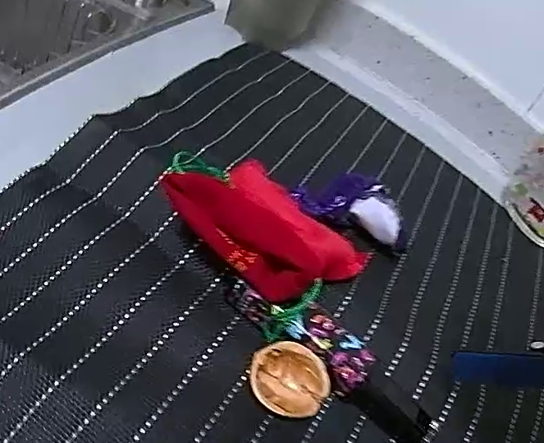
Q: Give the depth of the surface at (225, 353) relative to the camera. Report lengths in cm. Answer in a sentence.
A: The estimated depth of the surface at (225, 353) from the camera is 23.1 centimetres.
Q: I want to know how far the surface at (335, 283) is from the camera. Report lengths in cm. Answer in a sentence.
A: In this image, the depth of the surface at (335, 283) is roughly 27.8 centimetres.
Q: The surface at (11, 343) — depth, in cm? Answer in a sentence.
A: In this image, the depth of the surface at (11, 343) is roughly 19.4 centimetres.
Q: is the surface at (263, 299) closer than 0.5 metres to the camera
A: yes
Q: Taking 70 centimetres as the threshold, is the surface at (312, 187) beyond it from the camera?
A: no
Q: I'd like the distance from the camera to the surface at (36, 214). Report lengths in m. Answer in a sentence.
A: Relative to the camera, the surface at (36, 214) sits at a depth of 0.245 metres.
